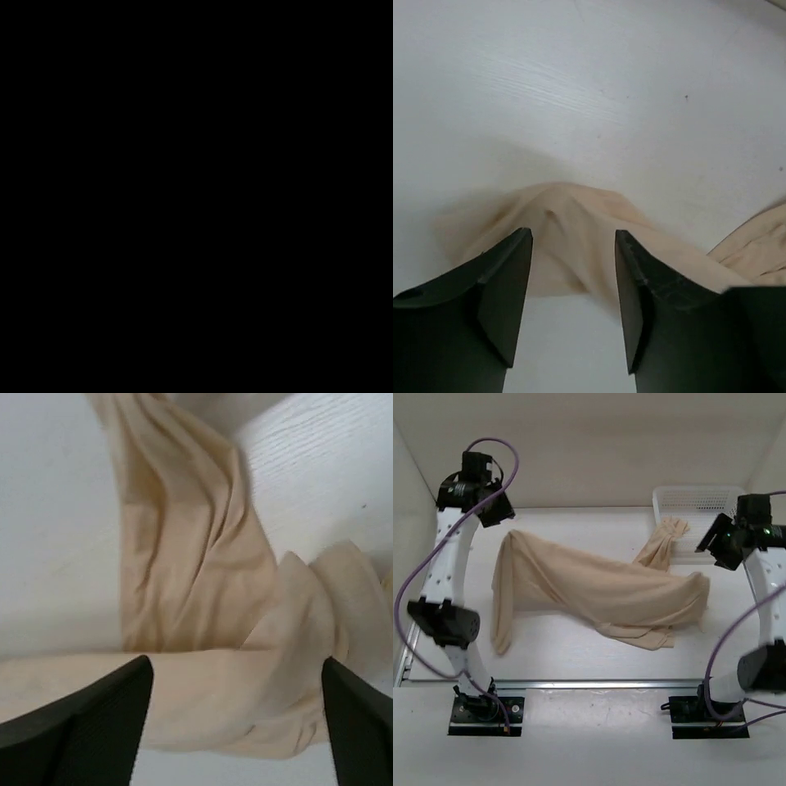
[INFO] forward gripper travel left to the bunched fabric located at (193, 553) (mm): 222
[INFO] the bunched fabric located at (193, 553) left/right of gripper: left
